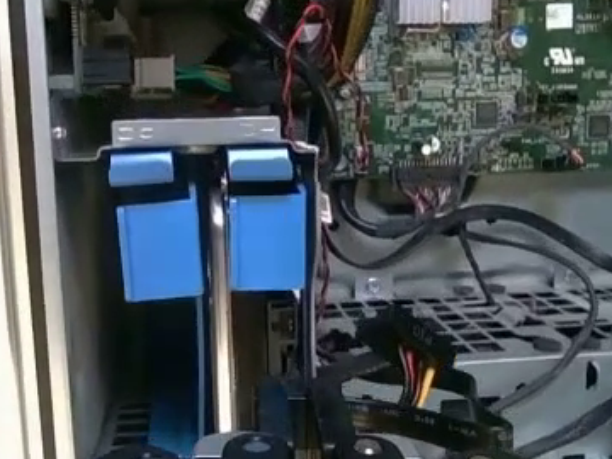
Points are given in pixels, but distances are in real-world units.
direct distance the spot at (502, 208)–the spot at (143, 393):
19.3 cm
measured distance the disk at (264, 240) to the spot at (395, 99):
16.2 cm
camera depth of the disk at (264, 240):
18.2 cm
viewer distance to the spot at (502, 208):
34.1 cm
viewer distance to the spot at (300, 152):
18.0 cm
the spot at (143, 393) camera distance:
28.4 cm
